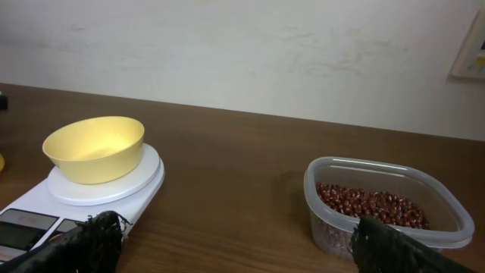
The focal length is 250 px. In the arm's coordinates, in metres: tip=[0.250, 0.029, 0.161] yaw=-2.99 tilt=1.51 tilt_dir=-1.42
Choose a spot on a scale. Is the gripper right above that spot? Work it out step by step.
Scale: pixel (57, 205)
Going straight down, the gripper lands: below the image
Error right in the image ≈ -0.216 m
Error up in the image ≈ 0.152 m
Image right, in the arm's axes = (cos(yaw), sin(yaw)) = (cos(-2.99), sin(-2.99)) = (-0.989, -0.151)
Image up, in the arm's axes = (-sin(yaw), cos(yaw)) = (0.151, -0.989)
Move = error right × image right + error up × image up = -0.216 × (-0.989, -0.151) + 0.152 × (0.151, -0.989) = (0.237, -0.118) m
New position = tip + move = (0.250, 0.029) + (0.237, -0.118) = (0.487, -0.089) m
Distance to move = √(0.237² + (-0.118)²) = 0.265 m
Lined up (within 0.02 m)? 0.265 ≥ 0.02, so no
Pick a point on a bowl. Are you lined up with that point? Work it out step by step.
Bowl: pixel (93, 148)
Going straight down, the gripper lands: below the image
Error right in the image ≈ -0.219 m
Error up in the image ≈ 0.249 m
Image right, in the arm's axes = (cos(yaw), sin(yaw)) = (cos(-2.99), sin(-2.99)) = (-0.989, -0.151)
Image up, in the arm's axes = (-sin(yaw), cos(yaw)) = (0.151, -0.989)
Move = error right × image right + error up × image up = -0.219 × (-0.989, -0.151) + 0.249 × (0.151, -0.989) = (0.254, -0.213) m
New position = tip + move = (0.250, 0.029) + (0.254, -0.213) = (0.504, -0.184) m
Distance to move = √(0.254² + (-0.213)²) = 0.331 m
Lined up (within 0.02 m)? 0.331 ≥ 0.02, so no
